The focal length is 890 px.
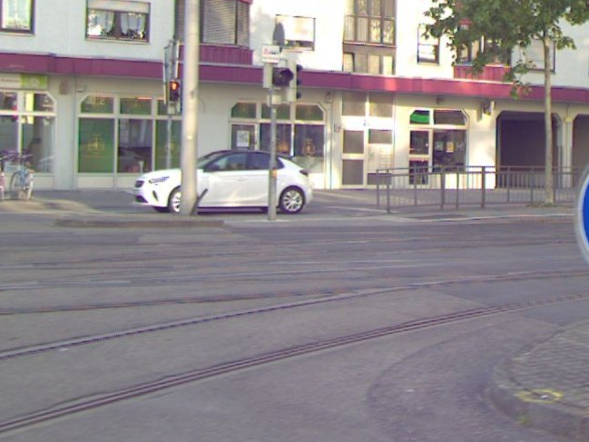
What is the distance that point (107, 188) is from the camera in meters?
25.5

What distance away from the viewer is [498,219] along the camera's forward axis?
665 inches

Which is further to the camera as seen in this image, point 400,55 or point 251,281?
point 400,55

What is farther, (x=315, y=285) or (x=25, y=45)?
(x=25, y=45)

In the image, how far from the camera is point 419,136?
32.6 m

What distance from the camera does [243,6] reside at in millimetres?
29351

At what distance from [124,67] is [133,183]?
341 centimetres

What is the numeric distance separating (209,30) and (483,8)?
12.1m

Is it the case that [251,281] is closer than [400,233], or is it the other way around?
[251,281]

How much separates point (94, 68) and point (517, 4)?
13894mm

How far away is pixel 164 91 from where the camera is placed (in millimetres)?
24659

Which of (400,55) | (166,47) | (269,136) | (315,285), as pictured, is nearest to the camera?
(315,285)

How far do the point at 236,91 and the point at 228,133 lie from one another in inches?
54.8

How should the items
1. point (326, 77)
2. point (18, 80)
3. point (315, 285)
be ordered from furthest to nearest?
point (326, 77) > point (18, 80) > point (315, 285)

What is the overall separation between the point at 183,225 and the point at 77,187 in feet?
37.4

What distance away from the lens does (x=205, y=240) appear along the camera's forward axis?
502 inches

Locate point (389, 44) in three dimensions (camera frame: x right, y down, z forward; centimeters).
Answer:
(345, -612, 3159)

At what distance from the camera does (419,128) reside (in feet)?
118

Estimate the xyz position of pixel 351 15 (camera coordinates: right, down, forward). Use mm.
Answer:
(2020, -6953, 31069)

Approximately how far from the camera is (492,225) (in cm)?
1550

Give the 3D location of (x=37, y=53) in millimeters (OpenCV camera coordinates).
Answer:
(-7236, -4635, 25985)

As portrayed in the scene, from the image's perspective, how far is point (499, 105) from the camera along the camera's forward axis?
123 ft

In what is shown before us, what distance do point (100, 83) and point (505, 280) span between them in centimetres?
2086
